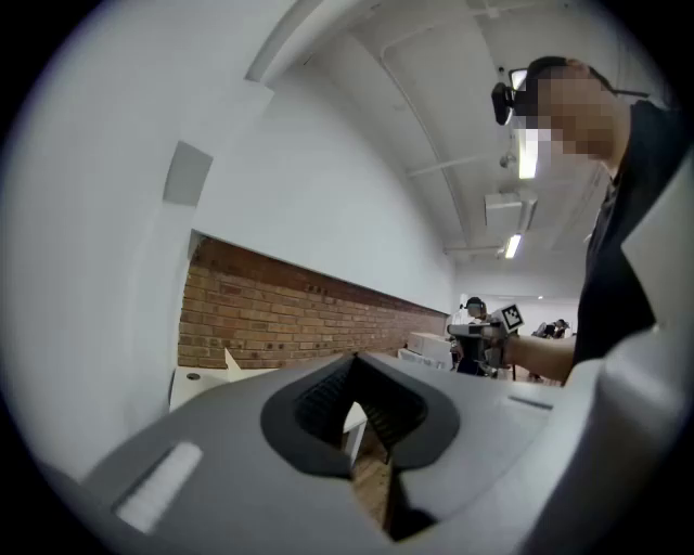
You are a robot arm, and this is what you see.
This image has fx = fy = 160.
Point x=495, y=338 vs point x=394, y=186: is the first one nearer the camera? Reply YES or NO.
YES
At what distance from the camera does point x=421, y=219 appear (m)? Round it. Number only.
2.3
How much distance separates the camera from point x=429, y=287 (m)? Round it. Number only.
2.6
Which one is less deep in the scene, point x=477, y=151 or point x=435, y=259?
point x=477, y=151
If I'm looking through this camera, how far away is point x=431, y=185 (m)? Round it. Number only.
2.1
